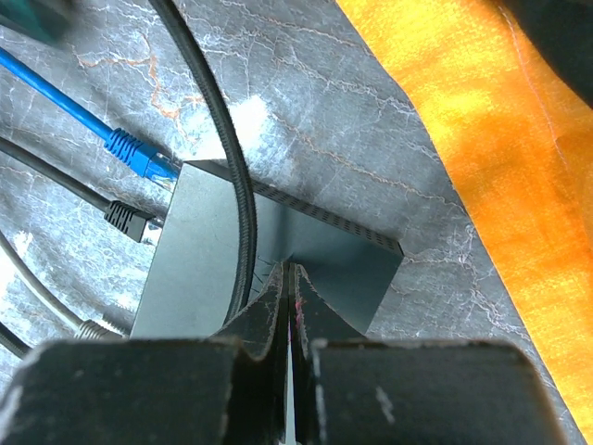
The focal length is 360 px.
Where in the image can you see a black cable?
[242, 205]

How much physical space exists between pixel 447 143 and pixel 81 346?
0.507 ft

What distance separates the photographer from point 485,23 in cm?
13.1

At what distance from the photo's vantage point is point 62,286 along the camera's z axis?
0.21 meters

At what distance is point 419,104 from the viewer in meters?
0.15

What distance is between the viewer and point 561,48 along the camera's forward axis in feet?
0.43

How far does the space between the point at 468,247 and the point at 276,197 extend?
90 mm

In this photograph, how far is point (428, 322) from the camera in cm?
17.4

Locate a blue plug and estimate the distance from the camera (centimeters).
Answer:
(139, 159), 16.7 centimeters

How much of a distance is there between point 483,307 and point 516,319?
0.02m

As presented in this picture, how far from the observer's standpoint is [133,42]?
170 millimetres

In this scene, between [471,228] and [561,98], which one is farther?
[471,228]

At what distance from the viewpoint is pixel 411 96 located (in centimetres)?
15.3

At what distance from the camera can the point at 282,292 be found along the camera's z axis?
111mm

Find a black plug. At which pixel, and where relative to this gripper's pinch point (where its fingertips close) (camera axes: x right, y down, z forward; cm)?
(131,220), offset (-7.6, -2.2, 2.2)

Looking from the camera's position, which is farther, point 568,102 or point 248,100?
point 248,100

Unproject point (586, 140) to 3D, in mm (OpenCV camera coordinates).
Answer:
(108, -30, 132)

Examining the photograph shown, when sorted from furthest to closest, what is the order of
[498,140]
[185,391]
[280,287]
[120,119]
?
[120,119], [498,140], [280,287], [185,391]

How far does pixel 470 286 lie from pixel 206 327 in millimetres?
124

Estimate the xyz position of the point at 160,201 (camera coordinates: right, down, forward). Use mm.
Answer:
(-68, -11, 184)
